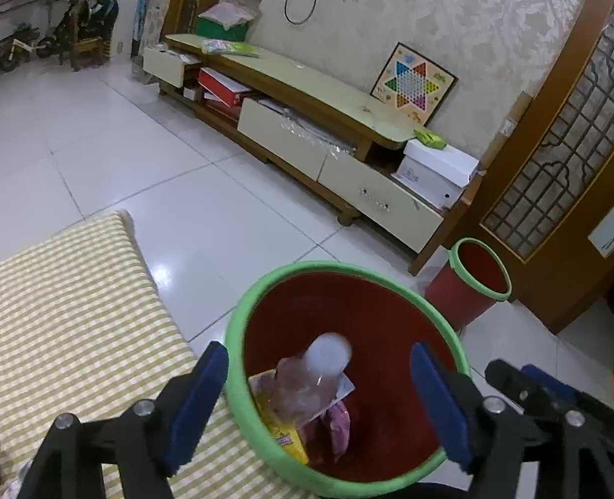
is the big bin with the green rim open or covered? It's open, with no lid on it.
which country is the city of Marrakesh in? Morocco
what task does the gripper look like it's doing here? throwing trash into a bin
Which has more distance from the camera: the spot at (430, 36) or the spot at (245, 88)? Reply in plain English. The spot at (245, 88) lies farther out.
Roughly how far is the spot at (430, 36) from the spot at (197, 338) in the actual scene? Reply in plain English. Close to 1362 mm.
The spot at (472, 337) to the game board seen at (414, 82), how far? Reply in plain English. It comes to 1039 mm.
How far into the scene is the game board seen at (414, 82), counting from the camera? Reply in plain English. Depth: 1074 mm.
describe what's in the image A gripper's view over a green-rimmed dark red bin holding some trash, beside a checkered cloth surface, with a long low cabinet on a tiled floor behind.
